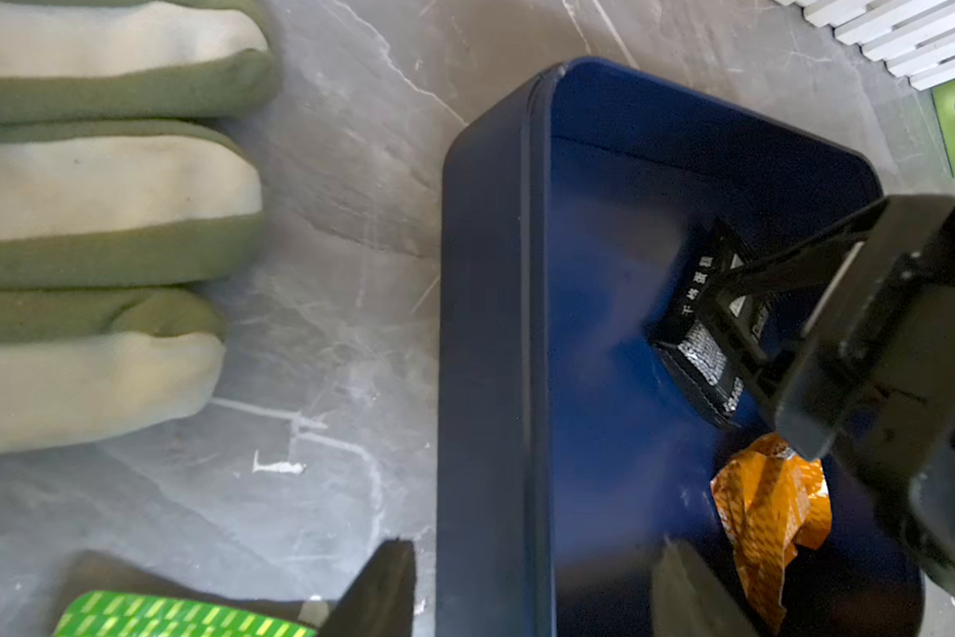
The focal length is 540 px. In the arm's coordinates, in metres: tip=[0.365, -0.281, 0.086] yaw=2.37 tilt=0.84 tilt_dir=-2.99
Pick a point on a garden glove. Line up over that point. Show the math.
Garden glove: at (0, 175)
Going straight down, the gripper lands at: (376, 486)
Gap right in the image ≈ -0.090 m
Gap up in the image ≈ 0.073 m
Image right, in the arm's axes = (cos(yaw), sin(yaw)) = (cos(2.37), sin(2.37)) = (-0.717, 0.697)
Image up, in the arm's axes = (-sin(yaw), cos(yaw)) = (-0.697, -0.717)
Move = gap right × image right + gap up × image up = -0.090 × (-0.717, 0.697) + 0.073 × (-0.697, -0.717) = (0.014, -0.115) m
Goal = tip + move = (0.365, -0.281) + (0.014, -0.115) = (0.379, -0.396) m
Distance to move = √(0.014² + (-0.115)²) = 0.116 m
Lined up to begin with (within 0.02 m)? 0.116 ≥ 0.02, so no
